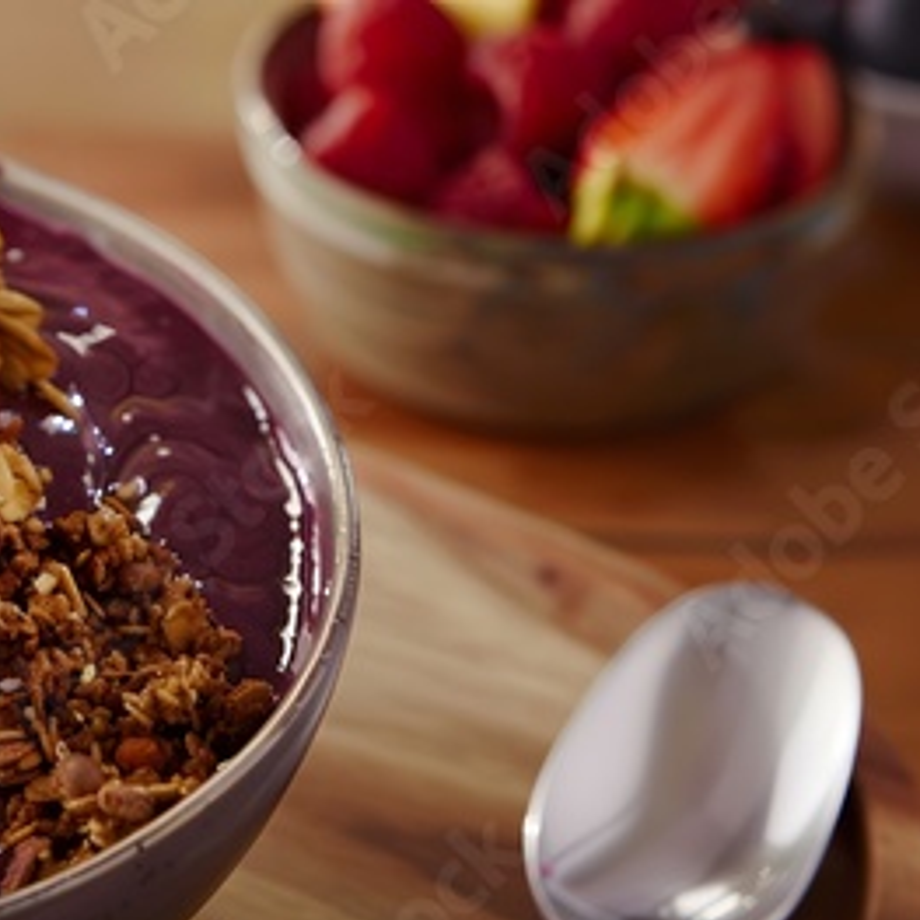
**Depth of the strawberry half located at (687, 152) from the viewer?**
Roughly 50.8 cm.

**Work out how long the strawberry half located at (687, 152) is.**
Probably 3.5 cm.

